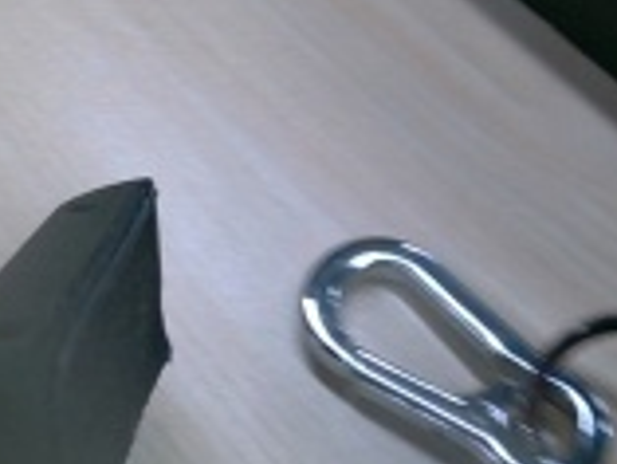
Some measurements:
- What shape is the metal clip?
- An elongated, rounded loop
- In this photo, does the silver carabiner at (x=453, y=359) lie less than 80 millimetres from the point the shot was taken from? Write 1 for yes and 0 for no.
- 0
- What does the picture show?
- A shiny silver carabiner with a thin black loop through it lies on a pale wood-grain surface, with a dark angular object at the left edge.
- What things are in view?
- Silver carabiner, black loop, dark angular object, pale wood-grain surface
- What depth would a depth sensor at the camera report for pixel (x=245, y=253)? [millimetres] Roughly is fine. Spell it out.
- one hundred thirty-eight millimetres
